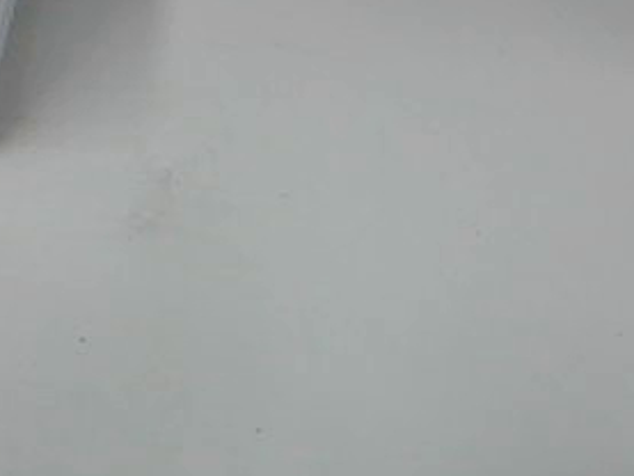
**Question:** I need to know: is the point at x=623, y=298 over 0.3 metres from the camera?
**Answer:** Yes

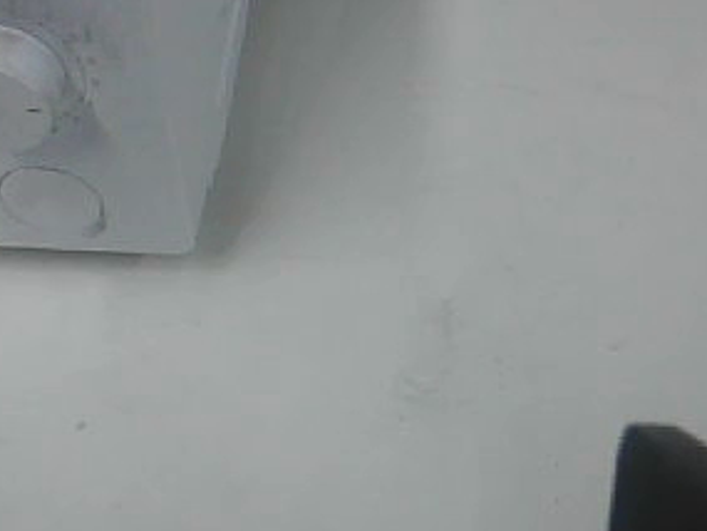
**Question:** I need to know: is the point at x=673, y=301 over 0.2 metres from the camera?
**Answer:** Yes

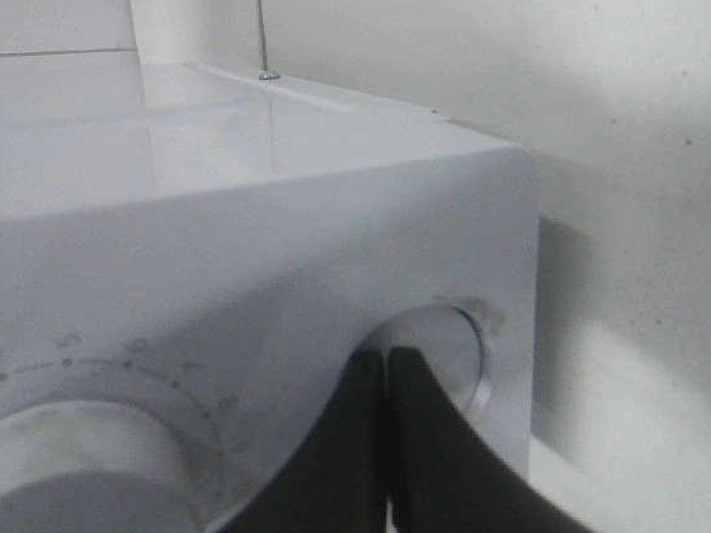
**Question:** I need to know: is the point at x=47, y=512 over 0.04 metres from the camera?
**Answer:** Yes

